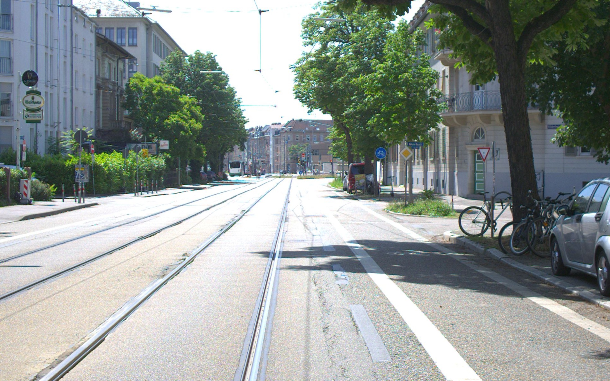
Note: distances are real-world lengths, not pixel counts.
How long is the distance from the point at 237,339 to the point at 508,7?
1331 cm

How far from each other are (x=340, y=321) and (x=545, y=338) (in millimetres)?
1944

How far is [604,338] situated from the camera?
33.2 ft

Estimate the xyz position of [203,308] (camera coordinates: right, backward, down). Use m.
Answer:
(-1.06, -11.55, 1.22)

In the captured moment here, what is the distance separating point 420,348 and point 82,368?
281cm

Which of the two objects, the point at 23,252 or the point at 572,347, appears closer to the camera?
the point at 572,347

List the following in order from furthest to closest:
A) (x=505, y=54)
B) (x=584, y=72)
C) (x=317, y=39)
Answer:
(x=317, y=39)
(x=584, y=72)
(x=505, y=54)

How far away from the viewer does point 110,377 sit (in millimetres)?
7890

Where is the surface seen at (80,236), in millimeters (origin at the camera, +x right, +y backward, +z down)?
(-4696, -23055, 961)

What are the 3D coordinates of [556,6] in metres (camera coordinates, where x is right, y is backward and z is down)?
(5.85, -25.73, -4.27)

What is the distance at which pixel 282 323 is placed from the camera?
1071 centimetres

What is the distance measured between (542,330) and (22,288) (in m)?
6.35

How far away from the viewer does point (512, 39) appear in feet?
69.6

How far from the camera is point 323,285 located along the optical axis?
14.0m

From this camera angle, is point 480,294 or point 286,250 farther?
point 286,250

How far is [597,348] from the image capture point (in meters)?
9.44

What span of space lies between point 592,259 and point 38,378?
348 inches

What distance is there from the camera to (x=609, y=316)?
458 inches

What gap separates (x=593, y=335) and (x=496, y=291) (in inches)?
145

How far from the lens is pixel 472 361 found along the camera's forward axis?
28.2ft

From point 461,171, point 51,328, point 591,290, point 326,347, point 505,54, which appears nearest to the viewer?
point 326,347

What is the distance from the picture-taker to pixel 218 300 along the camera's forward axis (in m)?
12.2

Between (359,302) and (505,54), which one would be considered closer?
(359,302)
